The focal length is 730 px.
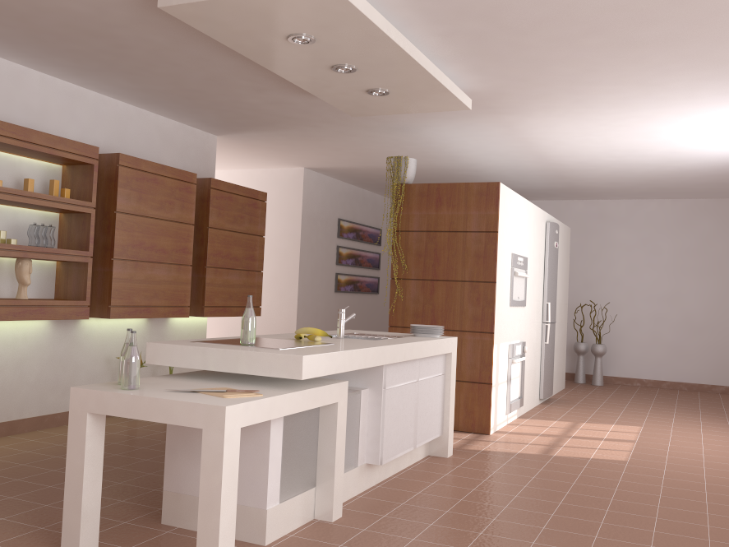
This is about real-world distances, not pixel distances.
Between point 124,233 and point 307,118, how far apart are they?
1.78m

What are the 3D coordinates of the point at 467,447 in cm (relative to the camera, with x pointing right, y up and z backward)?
(73, -124, -521)

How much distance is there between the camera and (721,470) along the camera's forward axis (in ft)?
15.8

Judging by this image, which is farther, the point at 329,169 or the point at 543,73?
the point at 329,169

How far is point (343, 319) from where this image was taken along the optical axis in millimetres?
4244

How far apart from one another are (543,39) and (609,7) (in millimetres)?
516

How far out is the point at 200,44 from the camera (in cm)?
432

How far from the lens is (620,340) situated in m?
9.81

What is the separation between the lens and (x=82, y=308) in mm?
5007

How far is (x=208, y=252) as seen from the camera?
20.6 feet

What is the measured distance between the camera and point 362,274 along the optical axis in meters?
10.1

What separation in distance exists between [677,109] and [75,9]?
4057mm

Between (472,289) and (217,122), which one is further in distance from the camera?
(217,122)

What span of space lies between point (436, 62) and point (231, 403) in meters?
2.68

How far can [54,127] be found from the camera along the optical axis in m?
5.20

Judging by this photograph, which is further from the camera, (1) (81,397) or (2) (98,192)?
(2) (98,192)

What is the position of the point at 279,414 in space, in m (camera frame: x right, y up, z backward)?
(-0.34, -0.56, -2.92)

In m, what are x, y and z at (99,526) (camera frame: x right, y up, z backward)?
(-1.06, -1.01, -2.93)

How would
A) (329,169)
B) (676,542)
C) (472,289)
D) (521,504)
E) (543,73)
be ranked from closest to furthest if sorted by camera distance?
(676,542), (521,504), (543,73), (472,289), (329,169)

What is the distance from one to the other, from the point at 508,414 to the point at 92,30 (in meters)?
4.30

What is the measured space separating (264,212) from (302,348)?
3840 millimetres

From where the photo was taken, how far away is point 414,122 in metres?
6.01

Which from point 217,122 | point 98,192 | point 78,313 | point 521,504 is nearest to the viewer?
point 521,504
